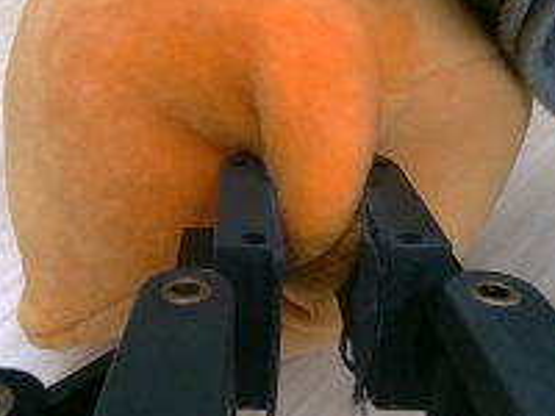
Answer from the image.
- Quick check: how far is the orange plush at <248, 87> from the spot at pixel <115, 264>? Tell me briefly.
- roughly 47 mm
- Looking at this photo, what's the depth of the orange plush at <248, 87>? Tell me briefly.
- Approximately 97 mm.
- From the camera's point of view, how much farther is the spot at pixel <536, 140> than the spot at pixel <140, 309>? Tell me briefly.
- Around 192 mm, I think.
